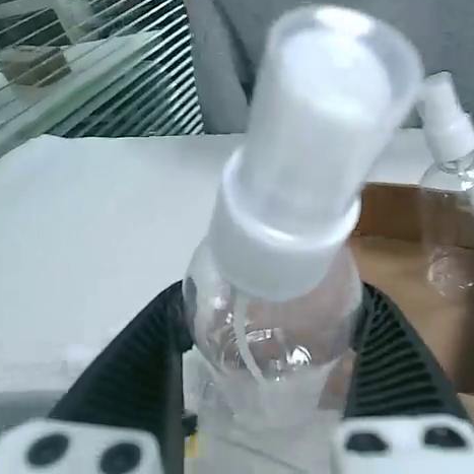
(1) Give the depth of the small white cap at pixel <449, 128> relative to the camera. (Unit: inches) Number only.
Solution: 10
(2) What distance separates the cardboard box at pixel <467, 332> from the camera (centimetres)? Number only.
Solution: 29
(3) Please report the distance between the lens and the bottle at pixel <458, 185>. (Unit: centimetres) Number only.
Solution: 26
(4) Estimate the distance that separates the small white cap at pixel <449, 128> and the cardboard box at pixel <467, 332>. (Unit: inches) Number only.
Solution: 5
